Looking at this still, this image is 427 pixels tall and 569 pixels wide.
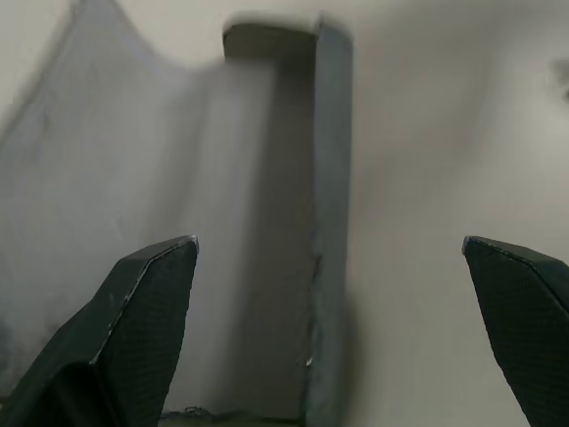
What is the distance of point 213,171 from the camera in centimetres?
16.5

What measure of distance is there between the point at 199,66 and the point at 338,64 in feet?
0.26

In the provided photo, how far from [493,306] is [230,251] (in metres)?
0.09

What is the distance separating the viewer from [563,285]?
0.07 meters

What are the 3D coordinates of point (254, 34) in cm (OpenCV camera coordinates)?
(-1.5, -8.6, 18.7)

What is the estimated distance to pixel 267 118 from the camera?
0.585 feet

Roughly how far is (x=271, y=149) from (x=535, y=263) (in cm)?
11.7

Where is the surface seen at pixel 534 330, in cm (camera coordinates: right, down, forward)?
(4.6, 2.2, 7.0)

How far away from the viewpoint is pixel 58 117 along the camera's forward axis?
178mm

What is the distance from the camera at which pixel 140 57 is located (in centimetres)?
20.0

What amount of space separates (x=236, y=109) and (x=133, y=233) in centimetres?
7.4

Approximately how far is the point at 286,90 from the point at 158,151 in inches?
2.61

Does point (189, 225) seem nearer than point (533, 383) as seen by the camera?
No

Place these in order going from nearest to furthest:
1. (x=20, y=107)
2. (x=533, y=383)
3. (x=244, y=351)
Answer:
(x=533, y=383)
(x=244, y=351)
(x=20, y=107)

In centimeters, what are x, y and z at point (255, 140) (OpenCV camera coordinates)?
(-1.3, -3.2, 17.3)

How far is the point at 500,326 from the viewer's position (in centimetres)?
8.1

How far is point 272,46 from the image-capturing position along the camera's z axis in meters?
0.19

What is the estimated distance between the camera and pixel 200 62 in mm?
199

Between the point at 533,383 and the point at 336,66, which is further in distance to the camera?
the point at 336,66

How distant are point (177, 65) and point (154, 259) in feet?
0.49

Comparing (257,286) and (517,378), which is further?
(257,286)

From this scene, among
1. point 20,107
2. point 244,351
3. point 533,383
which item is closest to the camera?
point 533,383

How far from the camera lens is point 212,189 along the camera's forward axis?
0.525 ft
